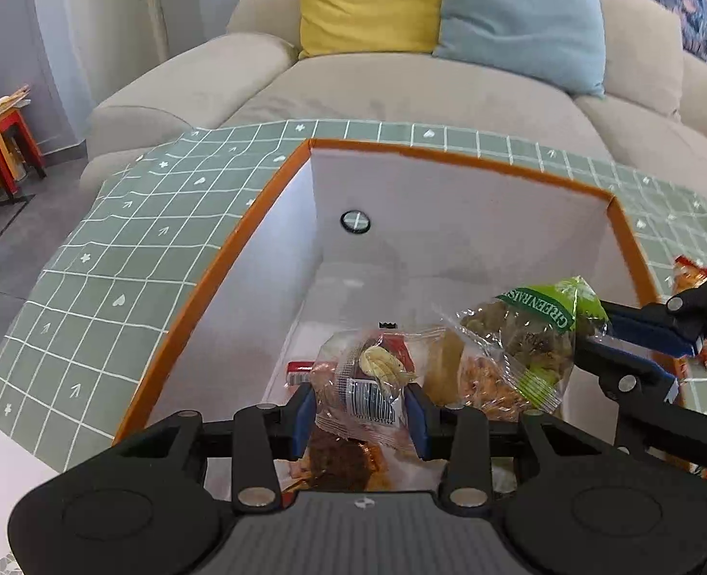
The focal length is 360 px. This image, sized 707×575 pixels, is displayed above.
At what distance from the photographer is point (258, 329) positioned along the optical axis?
0.21 meters

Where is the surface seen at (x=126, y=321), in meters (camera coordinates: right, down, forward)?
(-0.207, 0.028, 0.281)

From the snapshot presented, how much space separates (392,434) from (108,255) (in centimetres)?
37.0

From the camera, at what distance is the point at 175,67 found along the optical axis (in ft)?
2.09

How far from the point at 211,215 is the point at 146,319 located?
0.14 metres

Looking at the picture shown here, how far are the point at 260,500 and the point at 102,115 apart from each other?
78.9cm

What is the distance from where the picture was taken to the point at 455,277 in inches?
11.35

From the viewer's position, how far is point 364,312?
276mm

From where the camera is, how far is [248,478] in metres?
0.06

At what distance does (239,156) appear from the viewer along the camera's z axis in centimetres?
46.5

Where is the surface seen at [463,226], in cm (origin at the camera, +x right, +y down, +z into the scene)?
(7.9, -4.5, 25.1)

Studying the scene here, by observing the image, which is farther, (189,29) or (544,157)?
(189,29)

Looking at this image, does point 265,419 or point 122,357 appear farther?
point 122,357

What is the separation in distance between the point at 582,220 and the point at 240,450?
24.5 centimetres

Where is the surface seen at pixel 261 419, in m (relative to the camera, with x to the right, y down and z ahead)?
(-0.026, 0.036, 0.093)

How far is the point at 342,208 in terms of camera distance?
0.879 ft

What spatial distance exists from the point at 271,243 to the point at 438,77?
0.64 meters

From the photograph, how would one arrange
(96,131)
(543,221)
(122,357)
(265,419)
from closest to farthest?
1. (265,419)
2. (543,221)
3. (122,357)
4. (96,131)

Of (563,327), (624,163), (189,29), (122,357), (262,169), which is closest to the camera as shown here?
(563,327)

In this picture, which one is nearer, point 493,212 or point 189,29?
point 493,212

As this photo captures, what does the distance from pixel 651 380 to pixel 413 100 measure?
58.5cm

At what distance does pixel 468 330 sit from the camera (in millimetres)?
143

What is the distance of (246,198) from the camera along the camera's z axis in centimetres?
38.8
